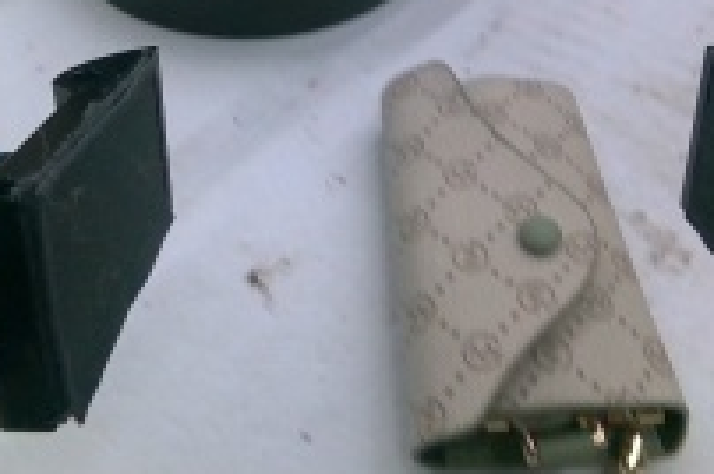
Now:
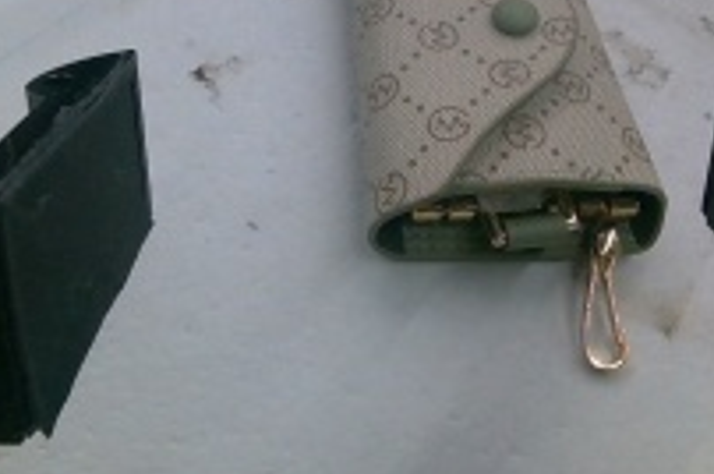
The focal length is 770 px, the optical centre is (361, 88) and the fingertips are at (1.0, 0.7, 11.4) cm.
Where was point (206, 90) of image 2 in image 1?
[260, 294]
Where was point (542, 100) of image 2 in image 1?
[567, 320]
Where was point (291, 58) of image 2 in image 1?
[336, 257]
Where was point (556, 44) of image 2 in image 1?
[578, 262]
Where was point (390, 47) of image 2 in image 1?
[426, 266]
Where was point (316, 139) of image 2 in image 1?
[361, 343]
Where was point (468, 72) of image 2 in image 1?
[498, 295]
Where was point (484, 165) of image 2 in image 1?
[515, 390]
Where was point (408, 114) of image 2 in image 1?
[444, 340]
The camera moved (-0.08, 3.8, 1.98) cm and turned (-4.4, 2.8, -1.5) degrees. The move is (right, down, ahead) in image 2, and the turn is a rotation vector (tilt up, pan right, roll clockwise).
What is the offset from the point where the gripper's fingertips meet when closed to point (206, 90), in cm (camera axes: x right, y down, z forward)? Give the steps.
Match in image 1: (260, 294)
Lens distortion: small
With the camera's turn undone = (260, 294) rotated by (4.4, -2.8, 1.5) degrees = (219, 230)
Parallax in y = 230 - 90 = 140 px
Pixels from centre = 230 - 88 = 142 px
Depth = (focal length * move down - pixels from centre * move ahead) / parallax = (770 * 3.8 - 142 * 1.98) / 140 = (2926 - 281.16) / 140 = 2644.84 / 140 = 18.9 cm
Right of the camera = (x - centre x) * depth / focal length = (206 - 361) * 18.9 / 770 = -3.8 cm
Down from the camera = (y - centre y) * depth / focal length = (90 - 88) * 18.9 / 770 = 0.0 cm
From the fingertips = (right, down, depth) - fingertips = (-3.8, 0.0, 18.9) - (1.0, 0.7, 11.4) = (-4.8, -0.7, 7.5) cm
Would closing now pinch that exact spot? no
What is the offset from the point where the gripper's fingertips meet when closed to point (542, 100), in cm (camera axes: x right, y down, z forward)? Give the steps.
Match in image 1: (567, 320)
Lens distortion: small
With the camera's turn undone = (567, 320) rotated by (4.4, -2.8, 1.5) degrees = (518, 259)
Parallax in y = 259 - 100 = 159 px
Pixels from centre = 259 - 88 = 171 px
Depth = (focal length * move down - pixels from centre * move ahead) / parallax = (770 * 3.8 - 171 * 1.98) / 159 = (2926 - 338.58) / 159 = 2587.42 / 159 = 16.3 cm
Right of the camera = (x - centre x) * depth / focal length = (542 - 361) * 16.3 / 770 = 3.8 cm
Down from the camera = (y - centre y) * depth / focal length = (100 - 88) * 16.3 / 770 = 0.3 cm
From the fingertips = (right, down, depth) - fingertips = (3.8, 0.3, 16.3) - (1.0, 0.7, 11.4) = (2.8, -0.4, 4.9) cm
Would closing now pinch that exact spot? no
